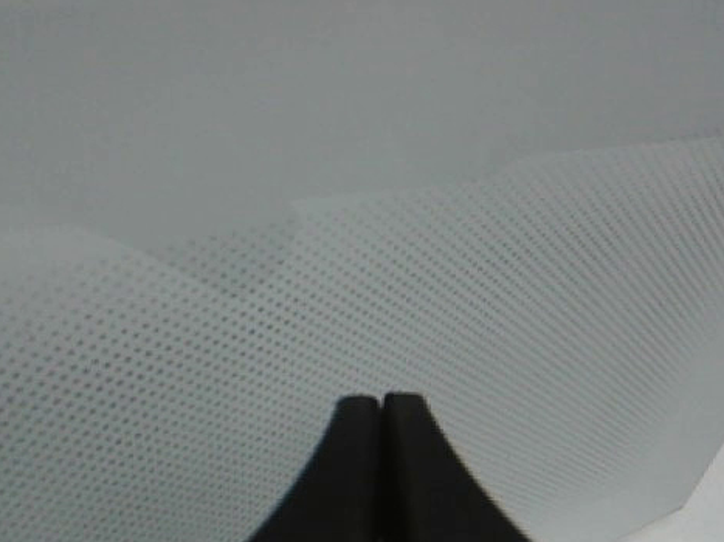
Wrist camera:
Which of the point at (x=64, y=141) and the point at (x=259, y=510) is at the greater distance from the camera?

point at (x=259, y=510)

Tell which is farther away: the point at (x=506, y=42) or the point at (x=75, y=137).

point at (x=506, y=42)

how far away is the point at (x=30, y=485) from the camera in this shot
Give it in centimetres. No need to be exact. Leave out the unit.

16

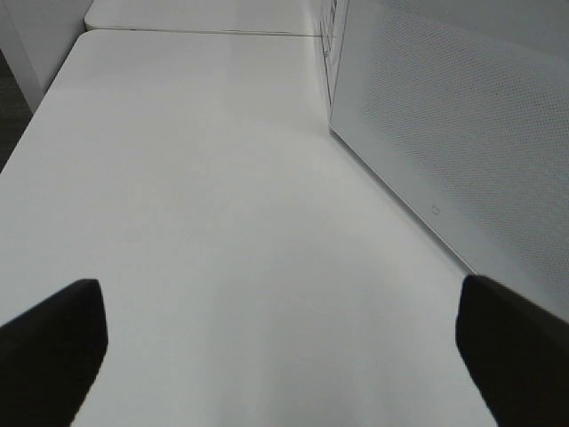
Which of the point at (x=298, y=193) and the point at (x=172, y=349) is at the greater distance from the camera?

point at (x=298, y=193)

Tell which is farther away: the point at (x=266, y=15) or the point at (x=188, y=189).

point at (x=266, y=15)

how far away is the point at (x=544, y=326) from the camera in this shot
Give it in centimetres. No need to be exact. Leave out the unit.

9

